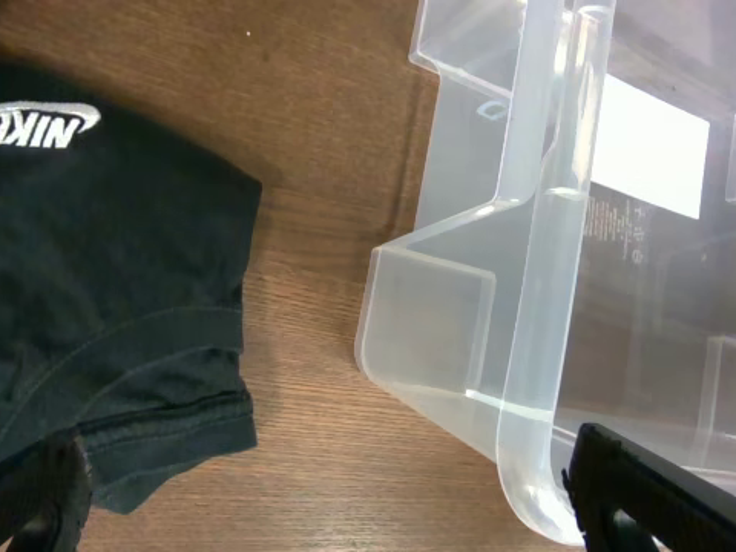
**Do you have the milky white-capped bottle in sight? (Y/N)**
N.

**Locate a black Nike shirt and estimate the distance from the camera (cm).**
[11, 292], 16.6 cm

